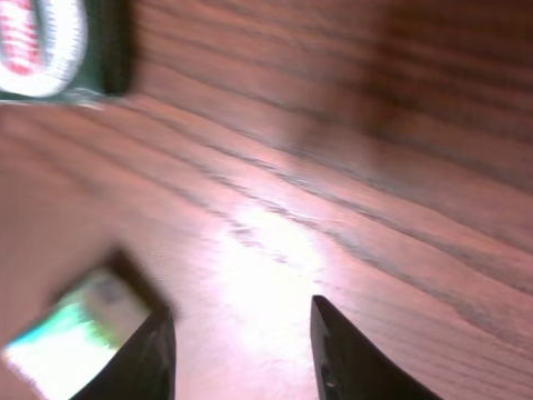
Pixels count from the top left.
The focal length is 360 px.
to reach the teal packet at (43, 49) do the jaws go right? Nope.
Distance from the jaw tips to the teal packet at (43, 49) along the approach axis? The approach-axis offset between the TCP and the teal packet at (43, 49) is 0.064 m.
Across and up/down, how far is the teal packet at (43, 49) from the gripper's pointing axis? In the tool frame, pointing the fingers straight at the teal packet at (43, 49) calls for a shift of 0.067 m to the left and 0.067 m up.
